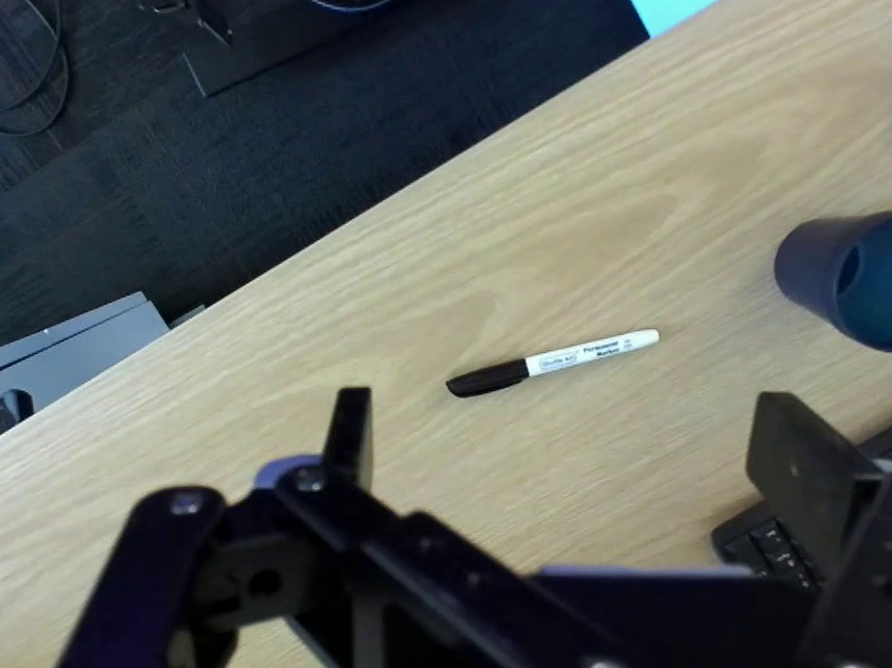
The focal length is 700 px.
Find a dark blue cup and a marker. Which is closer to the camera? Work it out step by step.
Dark blue cup: at (882, 269), depth: about 38.0 cm
Marker: at (497, 376), depth: about 45.4 cm
Comparison: 38.0 < 45.4
Answer: dark blue cup
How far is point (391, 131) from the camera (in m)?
1.128
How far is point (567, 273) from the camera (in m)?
0.449
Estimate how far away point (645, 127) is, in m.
0.429
